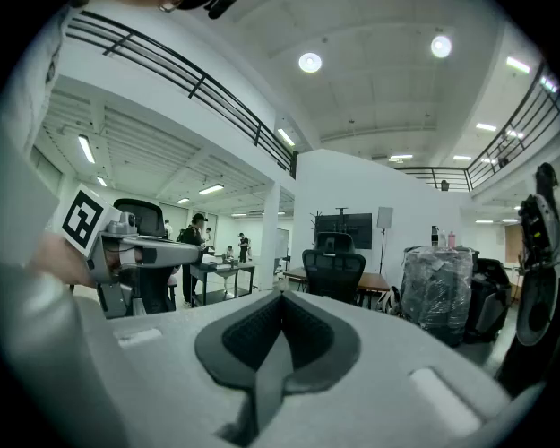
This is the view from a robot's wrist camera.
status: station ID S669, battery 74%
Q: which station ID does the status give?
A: The station ID is S669.
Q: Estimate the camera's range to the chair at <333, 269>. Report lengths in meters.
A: 0.99
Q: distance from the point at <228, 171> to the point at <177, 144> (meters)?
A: 1.25
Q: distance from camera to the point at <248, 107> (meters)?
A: 2.46
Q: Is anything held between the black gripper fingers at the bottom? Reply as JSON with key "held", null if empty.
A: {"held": null}
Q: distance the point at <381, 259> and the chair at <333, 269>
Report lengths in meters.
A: 1.82
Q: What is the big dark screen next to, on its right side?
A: A light-coloured panel on a stand is just to the right of the screen.
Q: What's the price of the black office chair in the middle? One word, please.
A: Unknown
